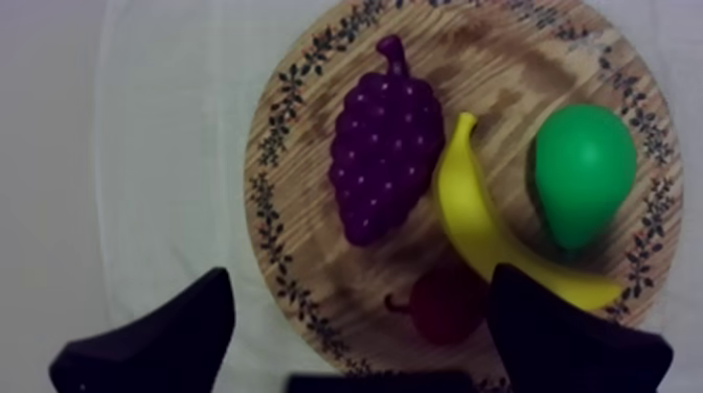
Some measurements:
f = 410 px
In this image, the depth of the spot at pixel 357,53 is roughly 28.3 centimeters.
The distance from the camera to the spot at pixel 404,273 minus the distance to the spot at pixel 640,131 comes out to 7.8 centimeters.
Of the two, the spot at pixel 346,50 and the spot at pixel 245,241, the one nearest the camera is the spot at pixel 346,50.
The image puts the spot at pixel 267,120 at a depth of 31.0 centimeters.
